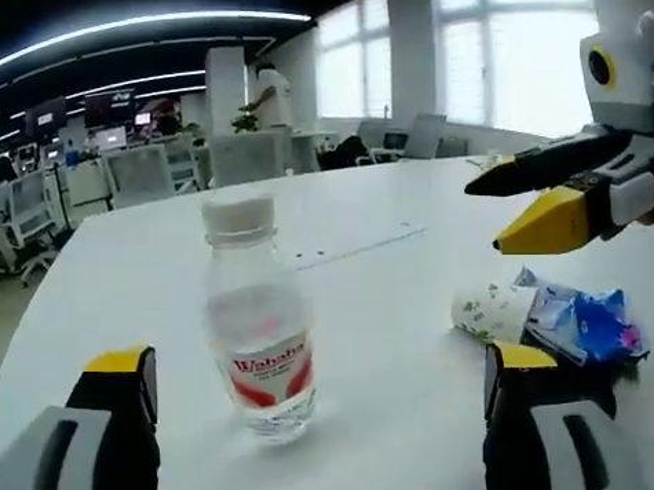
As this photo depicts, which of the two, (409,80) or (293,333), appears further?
(409,80)

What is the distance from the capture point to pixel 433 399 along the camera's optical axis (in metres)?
0.210

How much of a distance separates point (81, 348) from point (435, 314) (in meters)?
0.417

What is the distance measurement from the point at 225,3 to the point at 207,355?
4.489 meters

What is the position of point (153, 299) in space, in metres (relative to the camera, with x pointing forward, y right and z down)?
(0.338, -0.232, 0.077)

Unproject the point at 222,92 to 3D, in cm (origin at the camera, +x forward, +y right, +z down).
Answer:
(496.3, -206.8, -301.5)

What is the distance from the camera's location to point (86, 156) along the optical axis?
3.368 metres

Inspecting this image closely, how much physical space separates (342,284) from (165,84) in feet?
21.072

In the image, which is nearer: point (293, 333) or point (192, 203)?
point (293, 333)

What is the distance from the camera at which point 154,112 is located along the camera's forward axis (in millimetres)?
4735

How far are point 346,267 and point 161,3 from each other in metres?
4.209

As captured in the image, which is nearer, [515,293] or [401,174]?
[515,293]

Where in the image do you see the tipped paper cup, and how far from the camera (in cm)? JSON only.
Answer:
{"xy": [489, 311], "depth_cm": 23.5}

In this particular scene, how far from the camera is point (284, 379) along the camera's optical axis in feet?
0.466

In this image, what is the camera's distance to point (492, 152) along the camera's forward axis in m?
1.383

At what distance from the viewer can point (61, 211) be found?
219.1cm

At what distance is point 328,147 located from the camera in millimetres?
2932

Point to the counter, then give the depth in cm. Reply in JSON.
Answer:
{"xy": [393, 300], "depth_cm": 34.6}

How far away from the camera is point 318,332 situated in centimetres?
29.8
